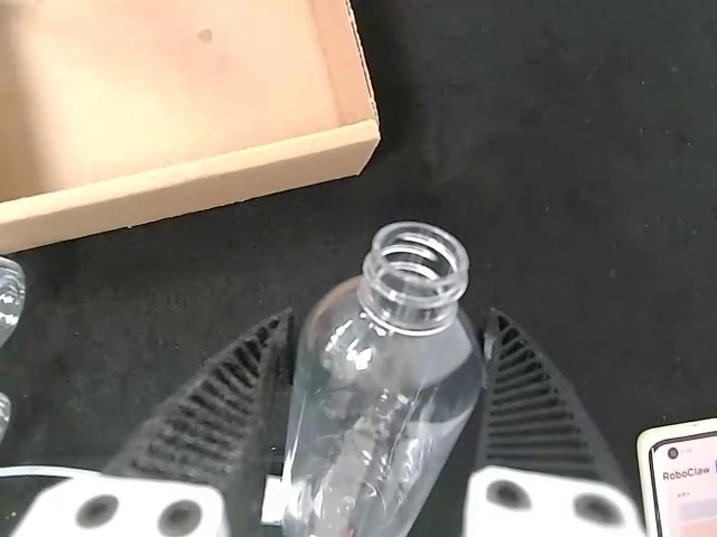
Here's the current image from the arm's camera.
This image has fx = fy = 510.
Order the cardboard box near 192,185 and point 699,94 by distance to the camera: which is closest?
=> the cardboard box near 192,185
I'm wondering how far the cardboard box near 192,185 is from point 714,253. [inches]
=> approx. 9.5 inches
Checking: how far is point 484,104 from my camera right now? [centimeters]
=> approx. 23.8 centimeters
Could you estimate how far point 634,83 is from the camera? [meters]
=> approx. 0.246 meters
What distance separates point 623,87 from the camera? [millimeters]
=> approx. 245 millimeters
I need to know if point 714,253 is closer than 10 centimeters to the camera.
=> no
